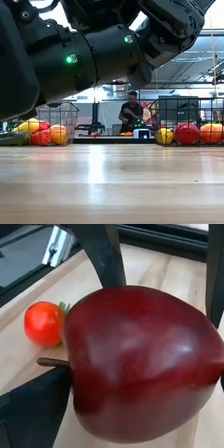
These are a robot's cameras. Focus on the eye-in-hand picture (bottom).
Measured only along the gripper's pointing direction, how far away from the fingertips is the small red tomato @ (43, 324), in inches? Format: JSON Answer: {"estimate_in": 2.1}
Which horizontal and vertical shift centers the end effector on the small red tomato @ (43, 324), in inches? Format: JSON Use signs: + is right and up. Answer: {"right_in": -2.8, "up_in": 0.4}
